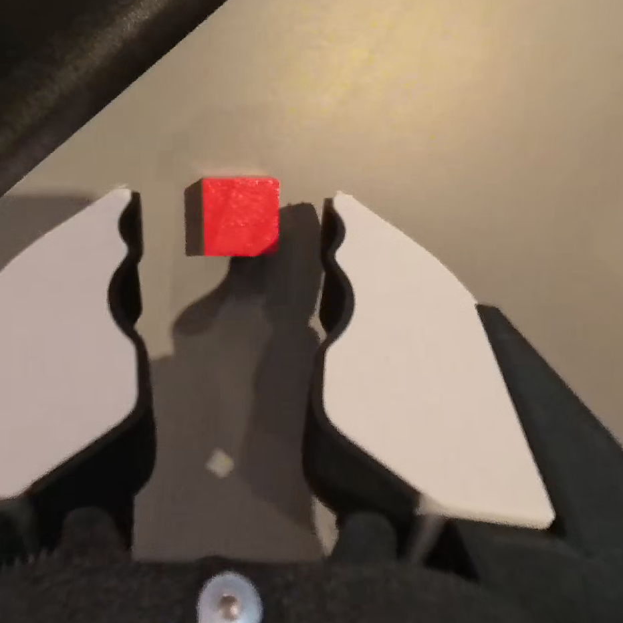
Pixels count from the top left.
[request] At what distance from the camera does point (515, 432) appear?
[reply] 3.1 inches
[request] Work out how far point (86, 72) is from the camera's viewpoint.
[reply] 5.4 inches
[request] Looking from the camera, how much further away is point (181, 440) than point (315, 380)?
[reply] 3.7 inches
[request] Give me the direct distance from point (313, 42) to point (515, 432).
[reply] 4.6 inches
